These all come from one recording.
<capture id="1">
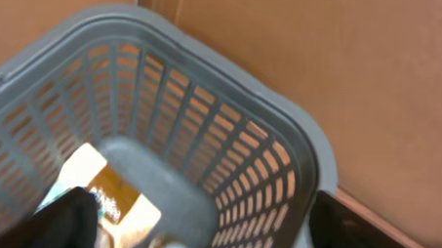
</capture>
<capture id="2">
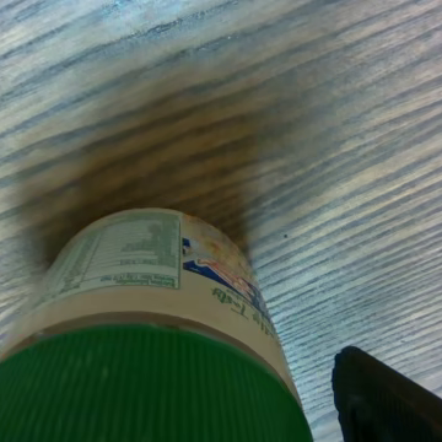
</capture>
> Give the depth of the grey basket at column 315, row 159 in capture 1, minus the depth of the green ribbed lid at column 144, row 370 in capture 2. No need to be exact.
23 cm
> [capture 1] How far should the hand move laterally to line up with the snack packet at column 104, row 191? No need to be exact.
13 cm left
